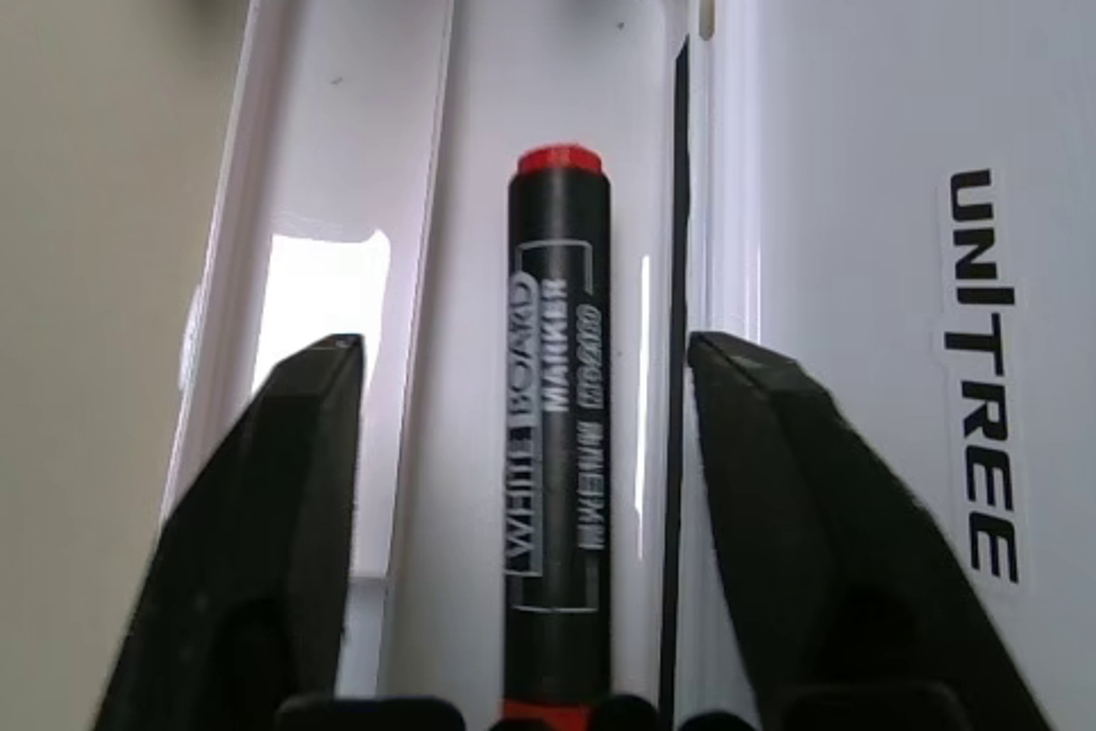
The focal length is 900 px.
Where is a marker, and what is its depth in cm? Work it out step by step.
Location: (557, 357)
Edges: (507, 443), (609, 443)
Span in pixels = 609 - 507 = 102 px
Real span ≈ 1.7 cm
Depth = focal length × real span / span in pixels = 900 × 1.7 / 102 = 15.0 cm
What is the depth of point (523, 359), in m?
0.151
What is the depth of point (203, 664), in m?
0.069
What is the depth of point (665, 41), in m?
0.180
